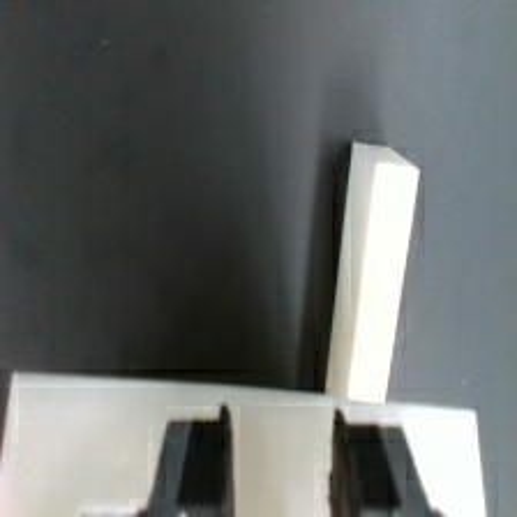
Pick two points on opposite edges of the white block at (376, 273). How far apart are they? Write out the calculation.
Real size ≈ 3.2 cm
Opposite edges: (340, 269), (401, 277)
Size in pixels = √((401 - 340)² + (277 - 269)²) = 62 px
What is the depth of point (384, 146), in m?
0.194
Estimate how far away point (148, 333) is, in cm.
19.5
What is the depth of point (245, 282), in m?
0.197
